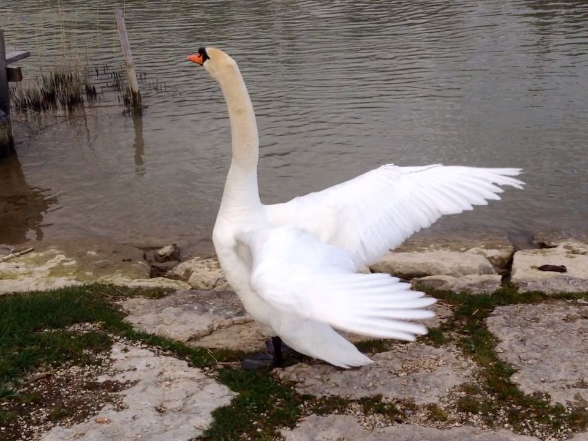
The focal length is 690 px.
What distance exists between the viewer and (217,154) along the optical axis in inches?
480

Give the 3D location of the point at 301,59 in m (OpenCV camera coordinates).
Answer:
(0.20, -4.15, 17.70)

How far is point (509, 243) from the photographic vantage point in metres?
8.33

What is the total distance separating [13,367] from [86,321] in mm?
784

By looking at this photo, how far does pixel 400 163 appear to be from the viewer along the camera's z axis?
1107cm

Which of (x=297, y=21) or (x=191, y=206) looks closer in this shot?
(x=191, y=206)

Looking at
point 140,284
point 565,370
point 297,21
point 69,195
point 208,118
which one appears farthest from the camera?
point 297,21

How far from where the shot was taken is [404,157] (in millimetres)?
11255

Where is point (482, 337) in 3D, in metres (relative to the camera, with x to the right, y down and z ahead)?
(1.28, 0.80, 4.64)

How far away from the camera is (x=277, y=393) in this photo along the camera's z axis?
4.11 m

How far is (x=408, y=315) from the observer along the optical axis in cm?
243

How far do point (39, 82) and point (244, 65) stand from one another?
16.2 ft

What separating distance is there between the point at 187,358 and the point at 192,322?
61 cm

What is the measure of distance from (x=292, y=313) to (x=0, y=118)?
1113 centimetres

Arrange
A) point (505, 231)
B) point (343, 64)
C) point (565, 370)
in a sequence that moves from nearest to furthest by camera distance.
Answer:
point (565, 370) → point (505, 231) → point (343, 64)

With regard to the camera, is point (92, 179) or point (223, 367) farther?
point (92, 179)

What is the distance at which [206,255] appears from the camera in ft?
28.1

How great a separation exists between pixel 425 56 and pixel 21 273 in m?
12.3

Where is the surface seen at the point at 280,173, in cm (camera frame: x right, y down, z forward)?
(-21, -76, 1117)

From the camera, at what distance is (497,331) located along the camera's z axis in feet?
15.6

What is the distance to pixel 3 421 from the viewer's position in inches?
150

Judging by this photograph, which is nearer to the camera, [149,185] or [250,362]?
[250,362]

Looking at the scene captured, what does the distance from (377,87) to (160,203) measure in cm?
639
